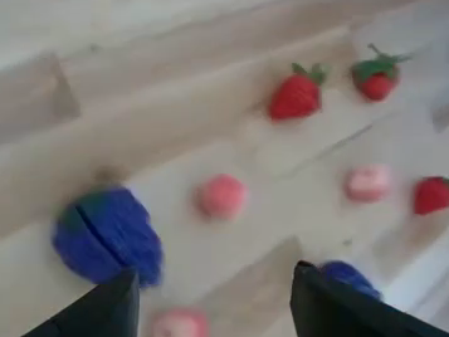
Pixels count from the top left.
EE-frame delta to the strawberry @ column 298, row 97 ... 76mm right, 34mm up, 200mm forward
